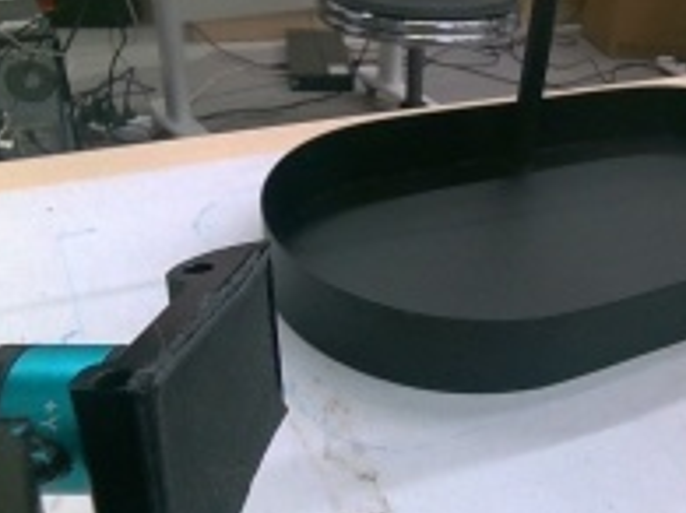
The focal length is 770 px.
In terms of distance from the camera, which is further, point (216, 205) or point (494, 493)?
point (216, 205)

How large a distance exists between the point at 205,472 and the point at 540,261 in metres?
0.25

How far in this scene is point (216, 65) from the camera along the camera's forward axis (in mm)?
2397

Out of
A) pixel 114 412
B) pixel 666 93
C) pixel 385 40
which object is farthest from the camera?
pixel 385 40

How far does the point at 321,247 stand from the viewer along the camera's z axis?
31.6 cm

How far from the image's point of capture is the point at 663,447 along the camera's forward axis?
0.732 ft

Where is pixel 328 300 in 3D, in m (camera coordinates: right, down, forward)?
(-0.004, 0.014, 0.250)

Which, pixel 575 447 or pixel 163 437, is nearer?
pixel 163 437

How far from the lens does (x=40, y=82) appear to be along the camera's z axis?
1.57m

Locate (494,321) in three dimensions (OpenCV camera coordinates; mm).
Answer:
(47, 20, 230)

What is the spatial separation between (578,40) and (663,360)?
2.60 m

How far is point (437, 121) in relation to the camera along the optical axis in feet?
1.17

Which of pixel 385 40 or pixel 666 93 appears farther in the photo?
pixel 385 40

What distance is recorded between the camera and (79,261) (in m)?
0.31

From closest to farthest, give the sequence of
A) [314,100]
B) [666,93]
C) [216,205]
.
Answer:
1. [216,205]
2. [666,93]
3. [314,100]

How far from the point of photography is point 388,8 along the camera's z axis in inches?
43.08

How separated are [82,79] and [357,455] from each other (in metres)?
2.12

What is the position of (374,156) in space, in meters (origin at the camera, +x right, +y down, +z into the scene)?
(0.016, -0.045, 0.352)

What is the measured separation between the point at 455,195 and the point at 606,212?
72 millimetres

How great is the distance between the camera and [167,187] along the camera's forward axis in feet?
1.20

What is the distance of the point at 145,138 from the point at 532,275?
1684 mm

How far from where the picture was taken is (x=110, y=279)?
0.999 feet

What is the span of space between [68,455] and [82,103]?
2015mm
